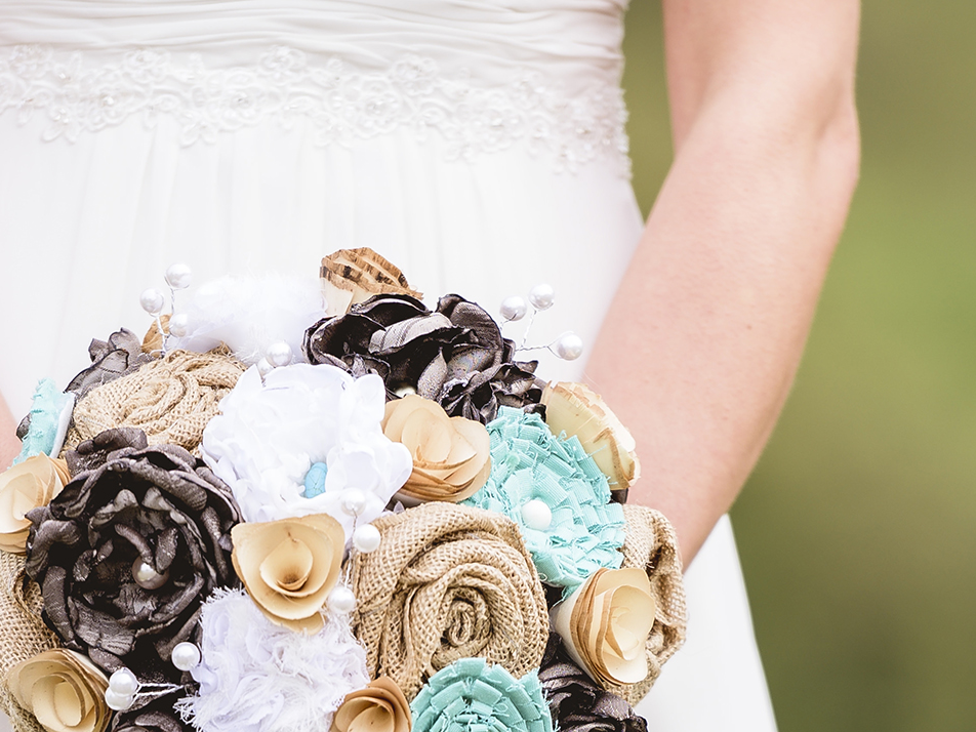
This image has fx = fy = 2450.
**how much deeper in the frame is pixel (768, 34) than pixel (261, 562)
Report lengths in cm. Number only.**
27.7

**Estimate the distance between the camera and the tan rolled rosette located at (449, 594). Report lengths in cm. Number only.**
87.0

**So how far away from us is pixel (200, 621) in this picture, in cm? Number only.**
87.7

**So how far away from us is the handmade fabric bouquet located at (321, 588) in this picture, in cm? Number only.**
85.4

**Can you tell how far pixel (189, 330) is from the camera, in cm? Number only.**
96.0

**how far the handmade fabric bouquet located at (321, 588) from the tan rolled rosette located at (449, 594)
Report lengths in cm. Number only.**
4.9

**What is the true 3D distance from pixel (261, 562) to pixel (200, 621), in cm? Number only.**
3.4

